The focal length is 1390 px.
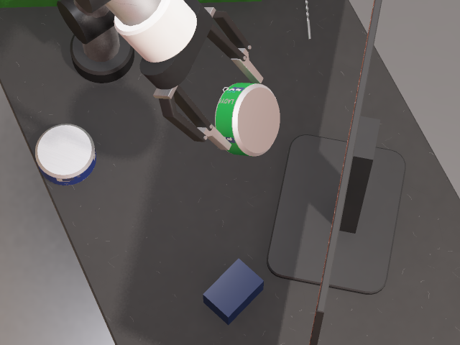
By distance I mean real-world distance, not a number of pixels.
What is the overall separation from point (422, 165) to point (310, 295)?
0.255 m

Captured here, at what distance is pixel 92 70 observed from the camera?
6.631 ft

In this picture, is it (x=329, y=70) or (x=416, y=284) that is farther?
(x=329, y=70)

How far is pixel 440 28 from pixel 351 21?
85.8 cm

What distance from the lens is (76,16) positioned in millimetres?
1890

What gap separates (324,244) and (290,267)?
60 millimetres

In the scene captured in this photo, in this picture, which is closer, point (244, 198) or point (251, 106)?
point (251, 106)

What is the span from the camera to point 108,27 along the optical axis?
1928mm

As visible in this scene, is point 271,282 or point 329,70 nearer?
point 271,282

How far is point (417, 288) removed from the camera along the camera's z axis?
1932 millimetres

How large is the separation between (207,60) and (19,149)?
84.4 centimetres

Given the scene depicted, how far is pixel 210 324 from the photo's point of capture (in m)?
1.913

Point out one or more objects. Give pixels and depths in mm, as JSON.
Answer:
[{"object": "monitor", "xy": [317, 204], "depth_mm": 1969}]

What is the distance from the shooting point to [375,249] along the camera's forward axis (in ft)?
6.375

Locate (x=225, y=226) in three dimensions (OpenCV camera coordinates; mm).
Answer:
(-7, 76, 1967)

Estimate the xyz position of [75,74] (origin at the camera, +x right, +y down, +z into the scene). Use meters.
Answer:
(-0.228, -0.145, 2.058)

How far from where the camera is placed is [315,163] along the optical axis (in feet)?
6.536

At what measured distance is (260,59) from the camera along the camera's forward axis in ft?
6.779
